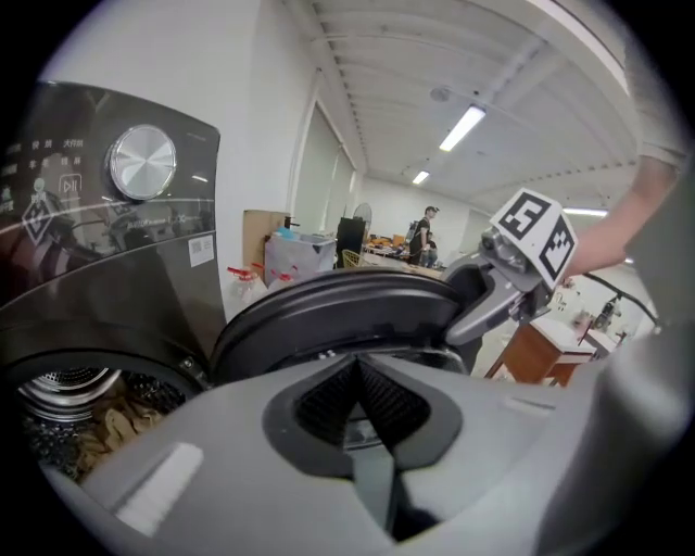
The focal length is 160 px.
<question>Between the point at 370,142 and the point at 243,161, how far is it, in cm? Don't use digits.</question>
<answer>Three hundred eleven centimetres.</answer>
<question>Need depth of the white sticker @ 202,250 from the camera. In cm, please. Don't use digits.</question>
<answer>Fifteen centimetres.</answer>
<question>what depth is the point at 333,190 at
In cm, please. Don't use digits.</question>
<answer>Three hundred seven centimetres.</answer>
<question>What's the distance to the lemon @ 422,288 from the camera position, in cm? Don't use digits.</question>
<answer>No lemon in this image.</answer>
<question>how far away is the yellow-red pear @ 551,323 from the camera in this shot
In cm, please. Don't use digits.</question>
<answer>No yellow-red pear in this image.</answer>
